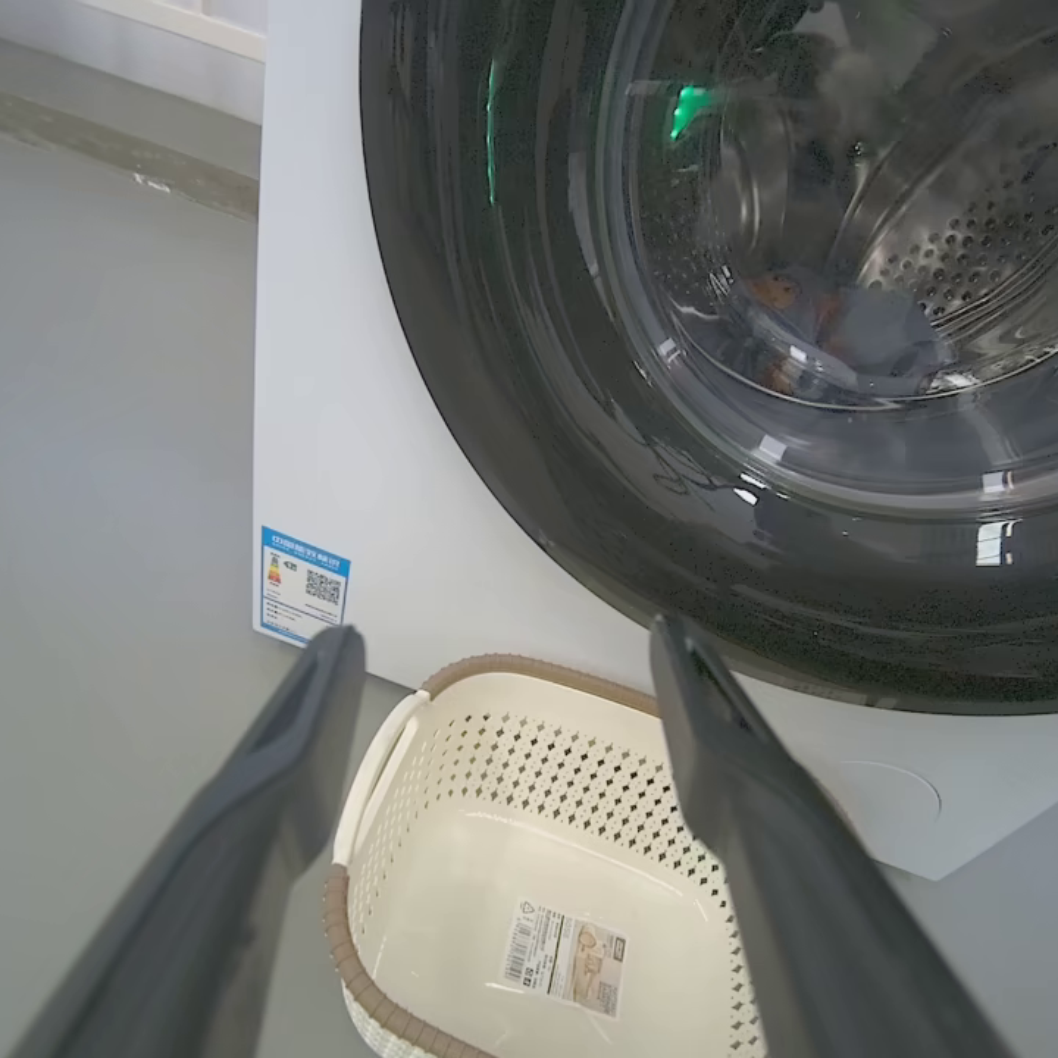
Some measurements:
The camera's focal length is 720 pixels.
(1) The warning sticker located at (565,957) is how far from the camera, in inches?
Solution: The camera is 18 in from the warning sticker located at (565,957).
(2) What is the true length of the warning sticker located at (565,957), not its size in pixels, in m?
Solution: It measures roughly 0.08 m.
